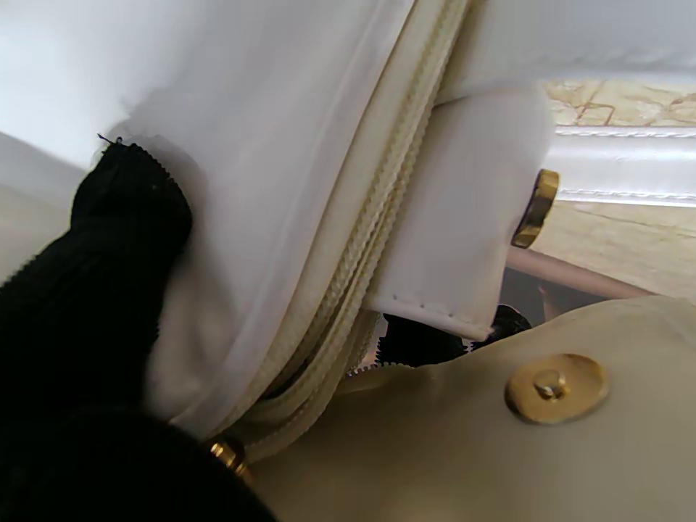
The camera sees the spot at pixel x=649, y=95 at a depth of 0.18 m.
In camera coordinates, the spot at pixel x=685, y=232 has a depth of 0.30 m.
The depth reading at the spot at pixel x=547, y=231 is 0.42 m.
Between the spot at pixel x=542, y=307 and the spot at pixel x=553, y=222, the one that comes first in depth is the spot at pixel x=553, y=222.
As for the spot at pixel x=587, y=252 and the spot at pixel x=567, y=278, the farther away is the spot at pixel x=567, y=278.
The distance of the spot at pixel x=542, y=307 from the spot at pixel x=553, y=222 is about 0.15 m.
